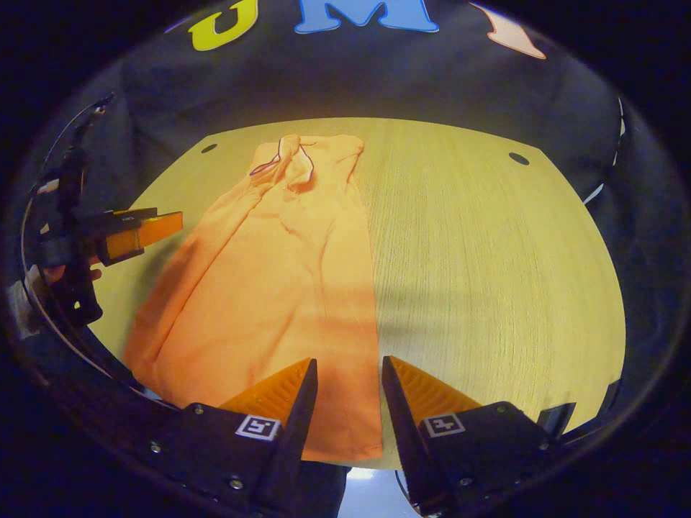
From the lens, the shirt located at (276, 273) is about 0.238 meters away.
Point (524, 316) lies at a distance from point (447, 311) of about 0.094 meters.
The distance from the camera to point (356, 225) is 0.271 meters.
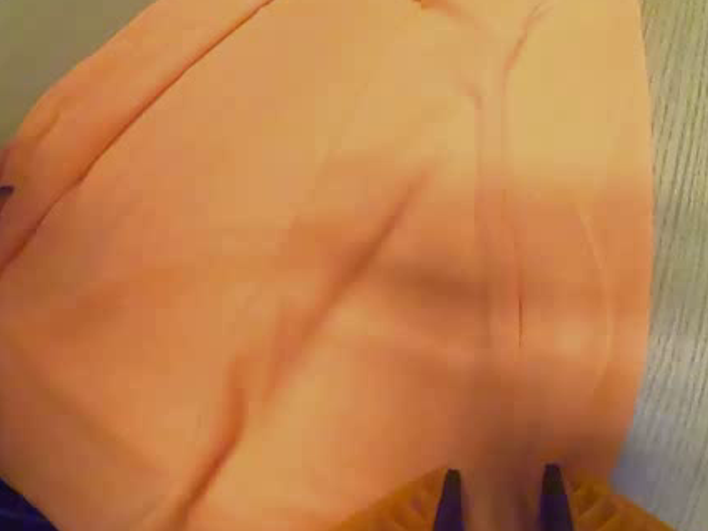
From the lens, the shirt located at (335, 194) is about 0.170 meters away.
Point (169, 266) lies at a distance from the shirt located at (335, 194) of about 0.062 meters.
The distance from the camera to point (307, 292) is 0.158 meters.
